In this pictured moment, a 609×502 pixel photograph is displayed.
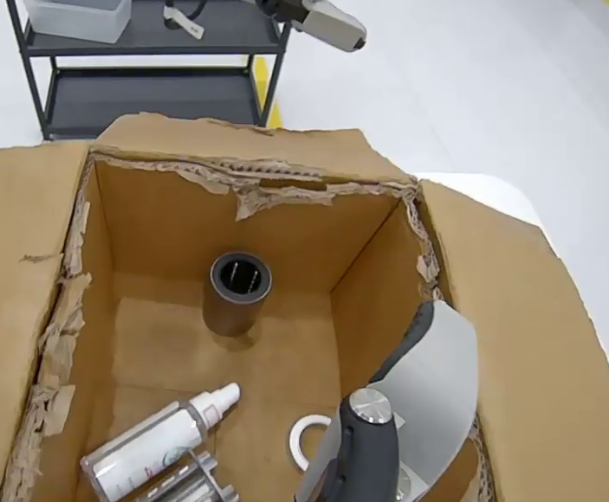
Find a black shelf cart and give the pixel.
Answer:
[154, 51]

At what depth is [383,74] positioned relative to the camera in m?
1.928

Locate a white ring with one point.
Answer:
(304,440)

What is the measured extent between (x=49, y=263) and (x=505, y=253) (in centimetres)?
29.2

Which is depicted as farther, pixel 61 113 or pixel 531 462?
pixel 61 113

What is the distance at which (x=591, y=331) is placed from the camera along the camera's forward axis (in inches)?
11.72

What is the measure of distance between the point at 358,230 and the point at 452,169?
1.427m

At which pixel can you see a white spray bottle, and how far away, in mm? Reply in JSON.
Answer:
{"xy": [158, 443], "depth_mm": 281}

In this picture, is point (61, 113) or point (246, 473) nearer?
point (246, 473)

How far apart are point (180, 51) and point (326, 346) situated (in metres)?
1.079

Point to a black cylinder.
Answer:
(235, 295)

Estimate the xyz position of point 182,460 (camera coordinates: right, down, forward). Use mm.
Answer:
(-95, 166, 305)

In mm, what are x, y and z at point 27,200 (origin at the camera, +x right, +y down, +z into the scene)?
(-173, -34, 230)

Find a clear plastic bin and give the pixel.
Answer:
(80, 11)

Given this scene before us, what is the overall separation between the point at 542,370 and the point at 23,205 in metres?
0.321

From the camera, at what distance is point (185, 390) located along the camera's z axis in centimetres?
33.6

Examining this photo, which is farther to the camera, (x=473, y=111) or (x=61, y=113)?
(x=473, y=111)

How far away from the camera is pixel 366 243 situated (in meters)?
0.362

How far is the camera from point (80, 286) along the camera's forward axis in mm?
228

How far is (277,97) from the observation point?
5.591 ft

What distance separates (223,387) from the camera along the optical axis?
0.334 metres

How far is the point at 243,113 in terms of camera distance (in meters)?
1.561
